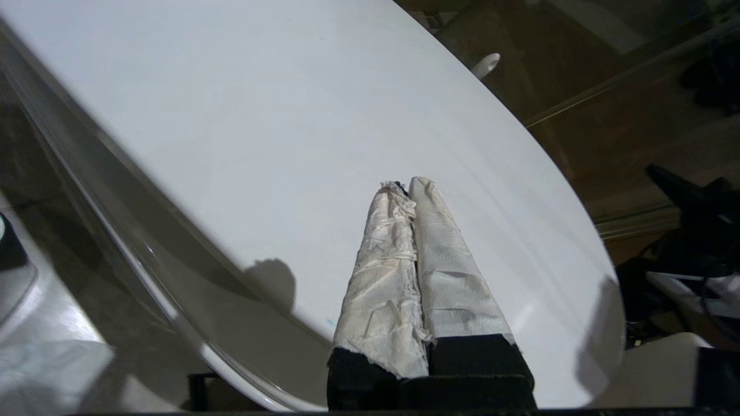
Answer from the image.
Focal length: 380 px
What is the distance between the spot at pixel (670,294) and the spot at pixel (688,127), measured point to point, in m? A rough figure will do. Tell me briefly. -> roughly 1.2 metres
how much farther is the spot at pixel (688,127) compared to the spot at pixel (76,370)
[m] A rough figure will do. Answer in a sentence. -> Depth difference is 0.8 metres.
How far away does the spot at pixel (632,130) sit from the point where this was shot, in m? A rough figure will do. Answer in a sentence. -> I'd estimate 1.5 metres.
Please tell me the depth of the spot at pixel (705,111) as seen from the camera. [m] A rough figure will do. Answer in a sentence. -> The depth is 1.3 metres.
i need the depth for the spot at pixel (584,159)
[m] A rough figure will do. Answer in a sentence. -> The depth is 1.6 metres.
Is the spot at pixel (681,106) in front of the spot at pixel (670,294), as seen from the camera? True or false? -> False
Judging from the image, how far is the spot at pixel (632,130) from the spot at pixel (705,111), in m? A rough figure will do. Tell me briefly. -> About 0.2 metres apart.
